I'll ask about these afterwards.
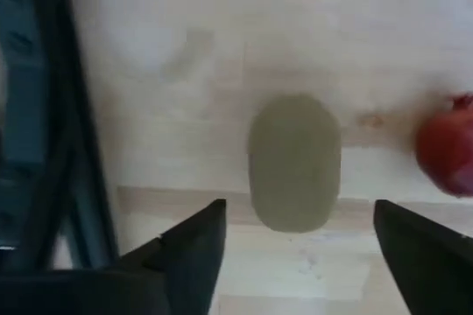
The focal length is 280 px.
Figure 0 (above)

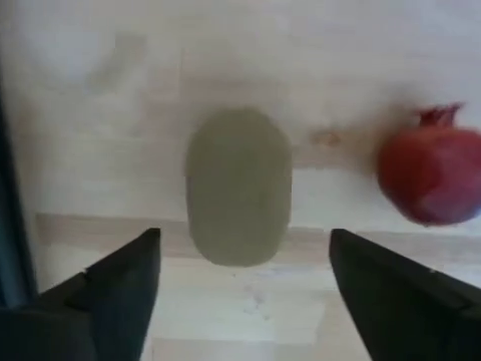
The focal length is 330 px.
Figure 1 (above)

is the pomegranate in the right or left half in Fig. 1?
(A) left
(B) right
(B) right
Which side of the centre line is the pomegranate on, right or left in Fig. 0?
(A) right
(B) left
(A) right
